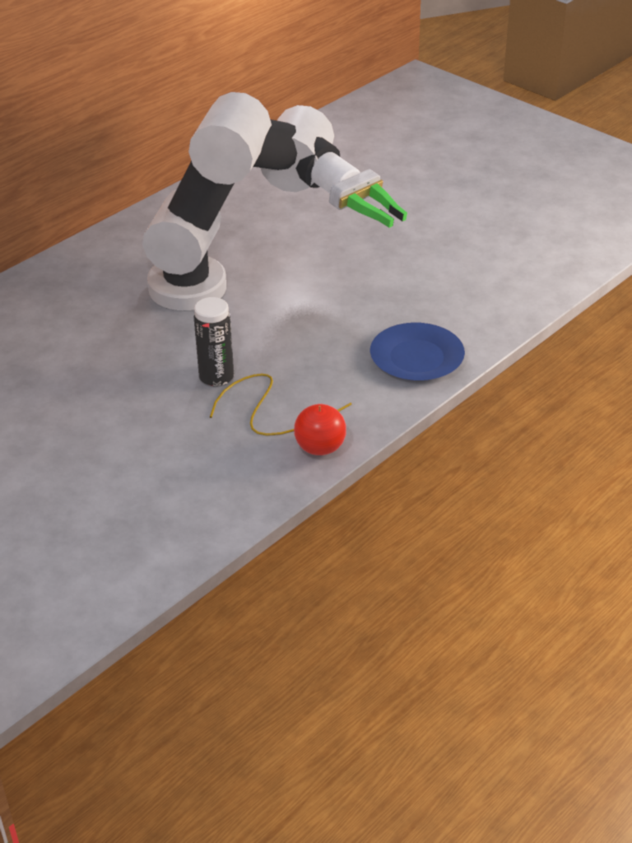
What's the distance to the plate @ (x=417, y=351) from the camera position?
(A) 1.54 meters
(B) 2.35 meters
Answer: (B)
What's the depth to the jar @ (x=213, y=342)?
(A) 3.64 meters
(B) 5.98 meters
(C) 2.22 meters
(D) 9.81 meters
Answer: (C)
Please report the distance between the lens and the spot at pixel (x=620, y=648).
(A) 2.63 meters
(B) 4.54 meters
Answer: (A)
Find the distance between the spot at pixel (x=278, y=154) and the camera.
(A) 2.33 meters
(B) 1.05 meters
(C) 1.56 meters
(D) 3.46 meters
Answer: (A)
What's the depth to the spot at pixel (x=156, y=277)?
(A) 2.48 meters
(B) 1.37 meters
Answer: (A)
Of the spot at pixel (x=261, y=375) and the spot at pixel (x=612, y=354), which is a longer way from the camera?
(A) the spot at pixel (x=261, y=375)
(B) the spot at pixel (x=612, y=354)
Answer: (B)
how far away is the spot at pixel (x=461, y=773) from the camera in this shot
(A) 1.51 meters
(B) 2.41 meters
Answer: (B)
